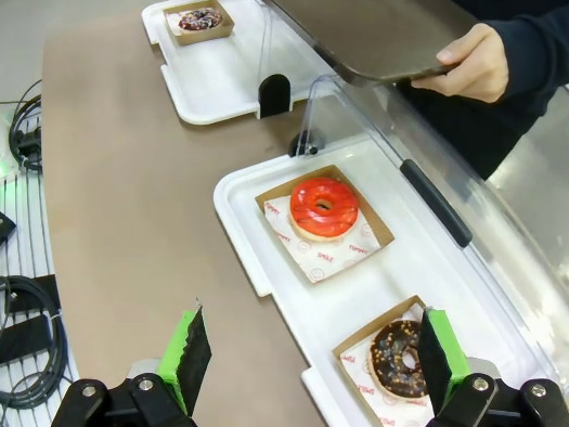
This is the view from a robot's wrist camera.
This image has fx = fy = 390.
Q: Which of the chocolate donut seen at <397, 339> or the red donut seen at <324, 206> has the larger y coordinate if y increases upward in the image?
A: the red donut
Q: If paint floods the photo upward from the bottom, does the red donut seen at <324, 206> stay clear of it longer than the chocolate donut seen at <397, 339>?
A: yes
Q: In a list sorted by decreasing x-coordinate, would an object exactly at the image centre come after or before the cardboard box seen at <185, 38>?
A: before
